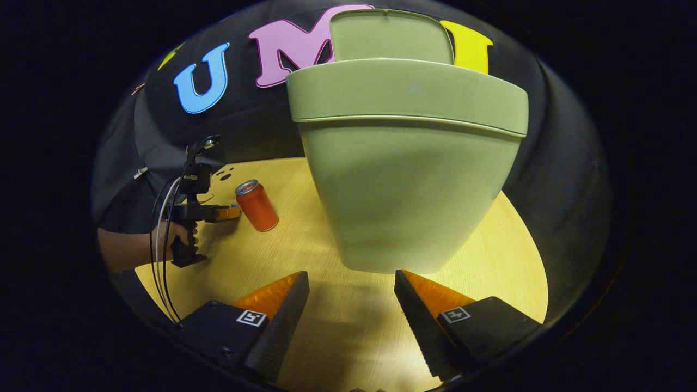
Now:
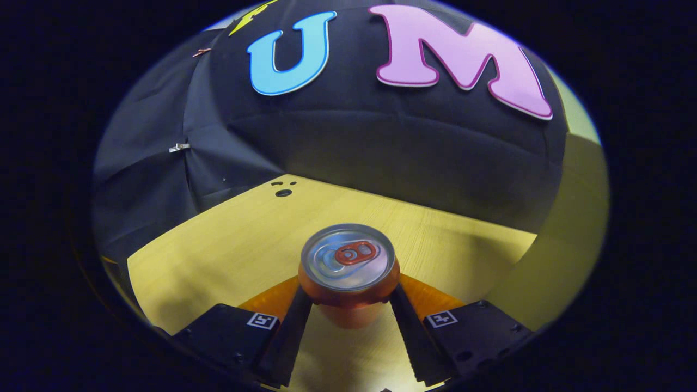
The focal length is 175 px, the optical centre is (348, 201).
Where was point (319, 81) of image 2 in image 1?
[225, 96]
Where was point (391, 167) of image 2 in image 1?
[283, 137]
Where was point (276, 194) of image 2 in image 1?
[221, 179]
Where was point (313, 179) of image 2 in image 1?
[244, 161]
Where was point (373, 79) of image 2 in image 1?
[255, 87]
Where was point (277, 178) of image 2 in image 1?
[220, 169]
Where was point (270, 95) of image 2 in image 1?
[197, 113]
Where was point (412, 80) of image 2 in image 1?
[276, 81]
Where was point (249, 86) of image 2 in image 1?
[181, 109]
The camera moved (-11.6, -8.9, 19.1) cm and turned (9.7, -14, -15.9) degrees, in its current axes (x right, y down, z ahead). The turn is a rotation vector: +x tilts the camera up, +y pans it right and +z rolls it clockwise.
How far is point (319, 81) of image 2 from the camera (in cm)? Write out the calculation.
Match in image 1: (225, 96)
Lens distortion: too large to triangulate
Depth: about 29.4 cm
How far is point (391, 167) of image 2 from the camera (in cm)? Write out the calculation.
Match in image 1: (283, 137)
Lens distortion: too large to triangulate
Depth: about 38.6 cm
